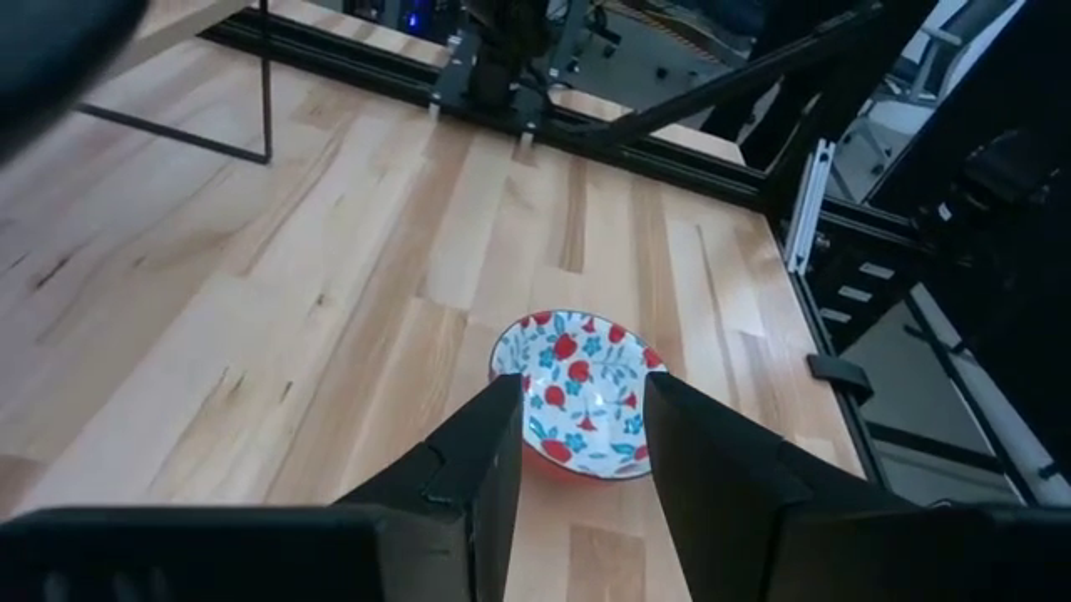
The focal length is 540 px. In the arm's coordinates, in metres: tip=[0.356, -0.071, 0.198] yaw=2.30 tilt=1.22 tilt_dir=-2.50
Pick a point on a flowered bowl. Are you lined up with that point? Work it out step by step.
Flowered bowl: at (581, 360)
Spot straight below the gripper: below the image
Gap right in the image ≈ 0.062 m
Gap up in the image ≈ 0.186 m
Image right, in the arm's axes = (cos(yaw), sin(yaw)) = (cos(2.30), sin(2.30)) = (-0.666, 0.746)
Image up, in the arm's axes = (-sin(yaw), cos(yaw)) = (-0.746, -0.666)
Move = gap right × image right + gap up × image up = 0.062 × (-0.666, 0.746) + 0.186 × (-0.746, -0.666) = (-0.180, -0.078) m
Goal = tip + move = (0.356, -0.071) + (-0.180, -0.078) = (0.176, -0.149) m
Length of the move = √((-0.180)² + (-0.078)²) = 0.196 m
Lined up (within 0.02 m)? 0.196 ≥ 0.02, so no
